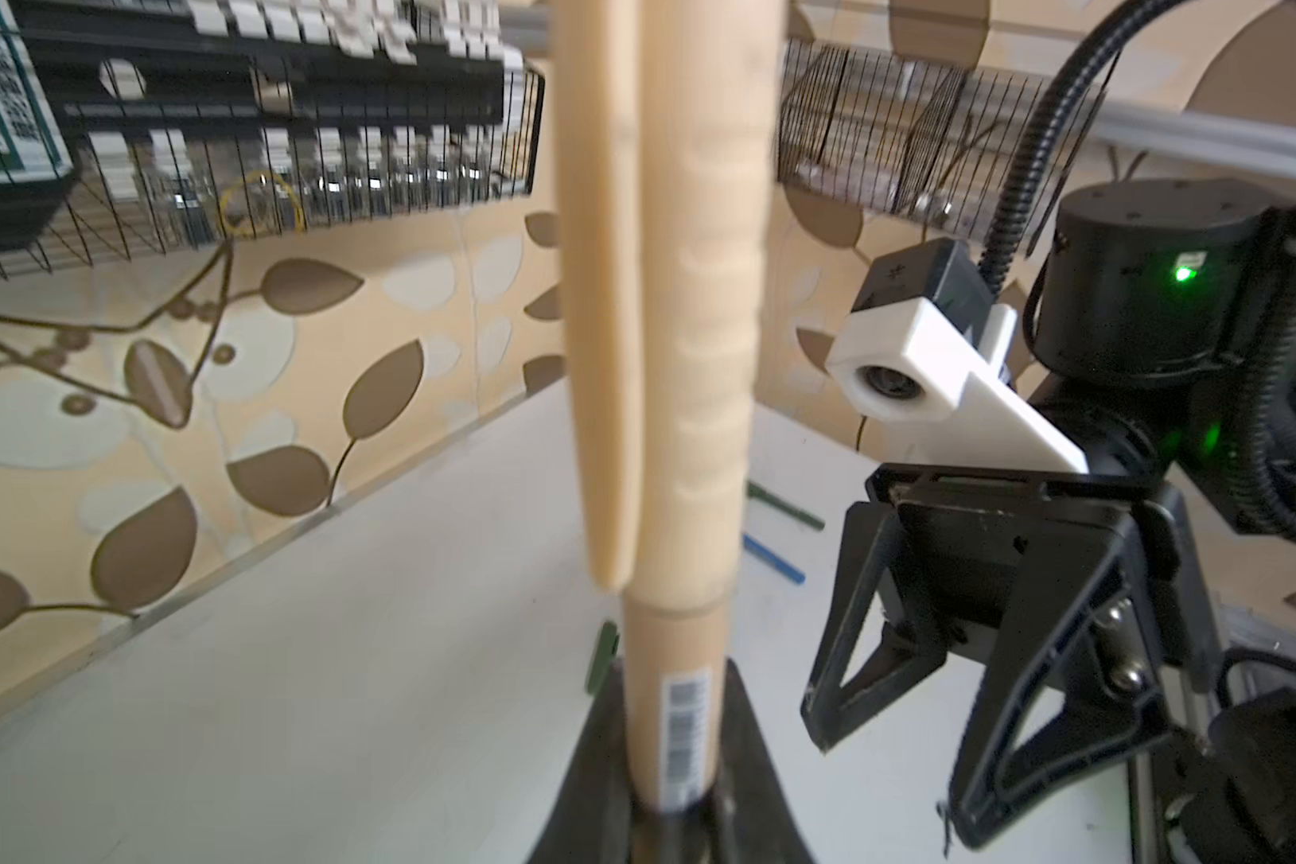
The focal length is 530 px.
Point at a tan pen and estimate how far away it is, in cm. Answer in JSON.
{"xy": [665, 70], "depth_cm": 3.9}
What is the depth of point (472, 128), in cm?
37.0
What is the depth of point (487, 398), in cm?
71.1
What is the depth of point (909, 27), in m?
0.558
